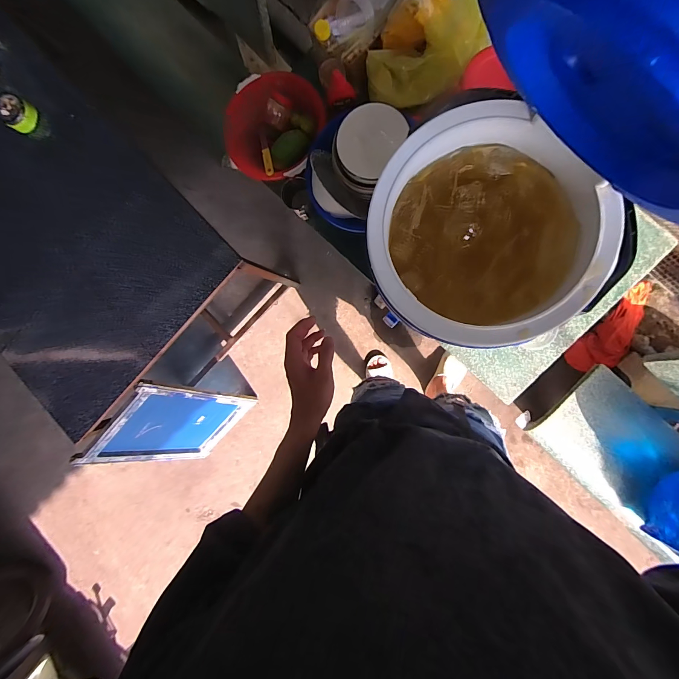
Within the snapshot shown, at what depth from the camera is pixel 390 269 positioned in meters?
0.462

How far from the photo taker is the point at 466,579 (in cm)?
24.5

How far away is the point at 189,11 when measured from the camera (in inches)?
50.57

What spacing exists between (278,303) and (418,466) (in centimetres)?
123.7

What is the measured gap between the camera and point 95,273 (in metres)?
1.226

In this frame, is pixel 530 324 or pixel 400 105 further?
pixel 400 105

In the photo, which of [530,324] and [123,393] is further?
[123,393]

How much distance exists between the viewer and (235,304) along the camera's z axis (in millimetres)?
1715

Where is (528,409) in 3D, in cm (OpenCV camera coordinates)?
(80.0, 29.7, 142.4)

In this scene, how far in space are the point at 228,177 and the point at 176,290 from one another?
0.823m

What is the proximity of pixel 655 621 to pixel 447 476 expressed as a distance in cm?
18.2

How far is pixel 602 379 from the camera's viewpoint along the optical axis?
103.3 cm

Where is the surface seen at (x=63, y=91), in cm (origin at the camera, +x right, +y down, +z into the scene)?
(-96.9, -86.9, 118.1)

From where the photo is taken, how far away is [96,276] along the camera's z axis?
4.044ft

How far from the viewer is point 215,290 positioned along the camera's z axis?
3.253ft

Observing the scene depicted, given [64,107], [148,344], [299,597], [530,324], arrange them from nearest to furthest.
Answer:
[299,597], [530,324], [148,344], [64,107]

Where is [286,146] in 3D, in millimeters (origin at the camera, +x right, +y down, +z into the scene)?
(-137, -501, 874)

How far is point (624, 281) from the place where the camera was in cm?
82.1

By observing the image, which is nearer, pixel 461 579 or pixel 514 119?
pixel 461 579

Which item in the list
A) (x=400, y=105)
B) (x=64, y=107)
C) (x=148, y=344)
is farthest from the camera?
(x=64, y=107)

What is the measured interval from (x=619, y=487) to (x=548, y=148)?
42.02 inches

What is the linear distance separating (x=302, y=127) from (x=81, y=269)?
93.3 cm

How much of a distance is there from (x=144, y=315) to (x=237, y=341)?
1.840 ft
